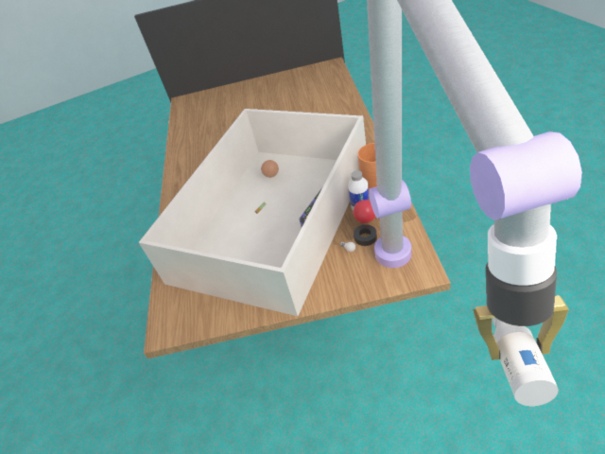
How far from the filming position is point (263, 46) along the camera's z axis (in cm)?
195.0

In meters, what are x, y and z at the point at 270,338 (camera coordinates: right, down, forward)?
(-0.142, 0.498, 2.111)

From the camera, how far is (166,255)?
116.4cm

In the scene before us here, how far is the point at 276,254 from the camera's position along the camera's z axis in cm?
128.6

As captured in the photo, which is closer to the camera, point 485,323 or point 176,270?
point 485,323

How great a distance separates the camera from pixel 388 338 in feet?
6.585

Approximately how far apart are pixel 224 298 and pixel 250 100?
3.222ft

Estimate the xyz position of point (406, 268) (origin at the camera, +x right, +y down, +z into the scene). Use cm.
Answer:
(26.0, 10.3, 118.1)

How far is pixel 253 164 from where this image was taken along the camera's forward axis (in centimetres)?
159.6

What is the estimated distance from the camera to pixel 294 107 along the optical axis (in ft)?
5.942

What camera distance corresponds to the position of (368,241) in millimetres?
1243

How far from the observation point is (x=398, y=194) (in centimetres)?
103.8

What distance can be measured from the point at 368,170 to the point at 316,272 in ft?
1.164

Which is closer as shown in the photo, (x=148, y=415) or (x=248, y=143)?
(x=248, y=143)

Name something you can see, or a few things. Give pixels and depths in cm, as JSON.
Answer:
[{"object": "bottle", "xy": [524, 365], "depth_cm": 56.9}, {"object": "ball", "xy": [364, 212], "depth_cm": 126.8}]

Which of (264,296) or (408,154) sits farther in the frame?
(408,154)

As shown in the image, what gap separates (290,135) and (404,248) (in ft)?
1.884

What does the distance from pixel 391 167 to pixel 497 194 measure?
52.7cm
